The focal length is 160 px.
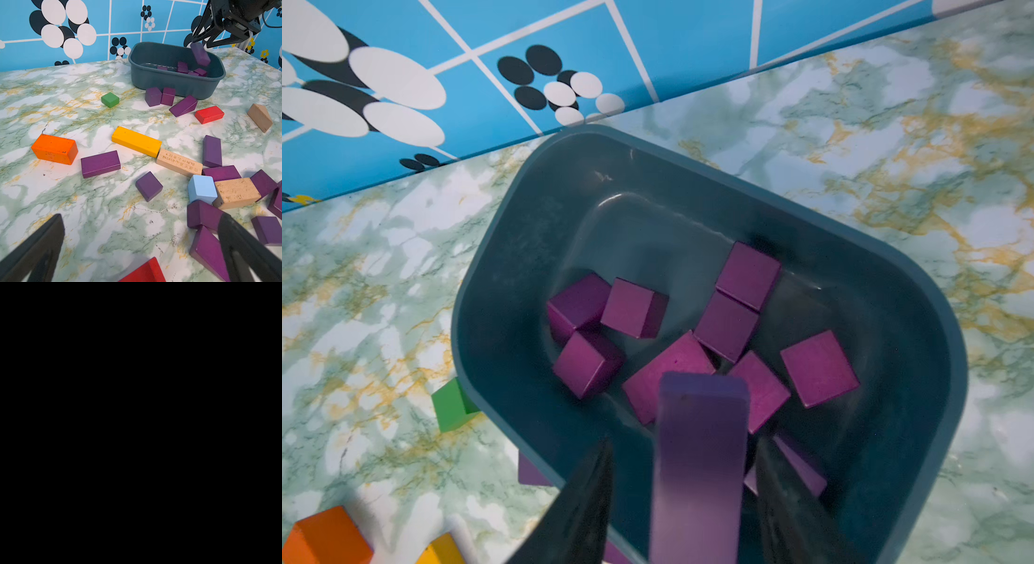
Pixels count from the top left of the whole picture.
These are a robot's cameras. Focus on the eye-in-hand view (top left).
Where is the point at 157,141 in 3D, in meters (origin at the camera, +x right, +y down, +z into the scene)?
(0.031, -0.001, 0.296)

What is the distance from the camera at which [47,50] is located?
43.3 centimetres

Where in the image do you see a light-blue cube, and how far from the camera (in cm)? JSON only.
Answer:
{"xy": [201, 188], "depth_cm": 22.9}

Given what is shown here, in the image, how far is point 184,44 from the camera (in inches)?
24.17

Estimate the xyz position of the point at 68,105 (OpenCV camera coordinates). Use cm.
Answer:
(-16.8, -7.8, 35.6)

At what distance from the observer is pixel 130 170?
27.0 cm

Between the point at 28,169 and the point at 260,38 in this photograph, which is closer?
the point at 28,169

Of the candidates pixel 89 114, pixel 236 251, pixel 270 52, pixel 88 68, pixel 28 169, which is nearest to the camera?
pixel 236 251

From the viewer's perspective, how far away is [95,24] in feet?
1.446

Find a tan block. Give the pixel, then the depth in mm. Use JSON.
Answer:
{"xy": [236, 193], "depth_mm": 231}

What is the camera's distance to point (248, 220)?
23.8 cm

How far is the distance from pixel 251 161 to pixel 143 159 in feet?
0.678

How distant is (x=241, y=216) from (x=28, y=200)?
0.307m

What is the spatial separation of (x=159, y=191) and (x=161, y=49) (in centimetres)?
40.5

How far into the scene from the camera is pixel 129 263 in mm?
194

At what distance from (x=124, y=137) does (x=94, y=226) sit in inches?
5.56

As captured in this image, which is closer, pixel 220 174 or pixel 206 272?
pixel 206 272

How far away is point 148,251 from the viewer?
203 millimetres

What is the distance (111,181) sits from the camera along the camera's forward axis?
25.3 cm
